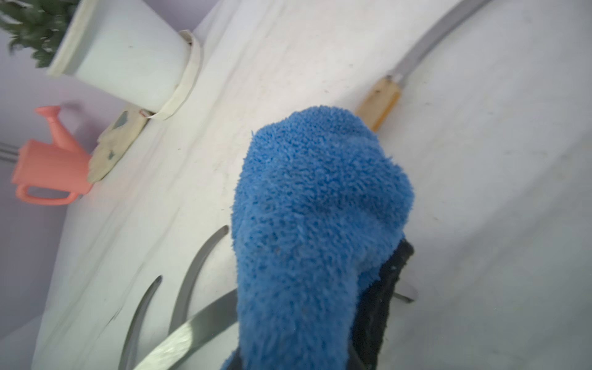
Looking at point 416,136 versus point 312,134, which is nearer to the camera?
point 312,134

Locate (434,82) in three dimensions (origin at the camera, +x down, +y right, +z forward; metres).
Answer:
(-0.066, 0.102, 0.149)

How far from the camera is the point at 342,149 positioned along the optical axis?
0.239 feet

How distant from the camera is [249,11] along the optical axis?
317mm

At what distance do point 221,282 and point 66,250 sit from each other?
0.568 m

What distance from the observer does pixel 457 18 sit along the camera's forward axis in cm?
14.8

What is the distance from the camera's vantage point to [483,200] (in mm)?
119

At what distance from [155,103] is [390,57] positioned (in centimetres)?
35.5

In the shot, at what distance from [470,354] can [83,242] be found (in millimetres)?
654

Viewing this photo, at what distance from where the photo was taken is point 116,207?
0.403 metres

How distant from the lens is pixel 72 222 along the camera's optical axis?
1.747ft

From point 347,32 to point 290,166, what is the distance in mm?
194

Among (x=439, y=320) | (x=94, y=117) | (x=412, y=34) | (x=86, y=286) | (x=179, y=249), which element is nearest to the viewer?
(x=439, y=320)

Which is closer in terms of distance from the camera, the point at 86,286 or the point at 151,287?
the point at 151,287

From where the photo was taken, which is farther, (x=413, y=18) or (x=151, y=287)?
(x=151, y=287)

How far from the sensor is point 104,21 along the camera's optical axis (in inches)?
9.93

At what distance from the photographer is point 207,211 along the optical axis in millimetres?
249

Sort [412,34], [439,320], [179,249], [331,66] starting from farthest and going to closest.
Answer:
[179,249] > [331,66] > [412,34] > [439,320]

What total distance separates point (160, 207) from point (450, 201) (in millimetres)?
348

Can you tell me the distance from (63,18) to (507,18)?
17.14 inches

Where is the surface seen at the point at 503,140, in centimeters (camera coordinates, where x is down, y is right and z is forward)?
(-2.2, 12.3, 12.1)

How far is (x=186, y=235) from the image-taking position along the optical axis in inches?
10.23

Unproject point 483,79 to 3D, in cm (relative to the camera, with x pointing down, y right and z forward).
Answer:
(-6.1, 12.4, 13.4)
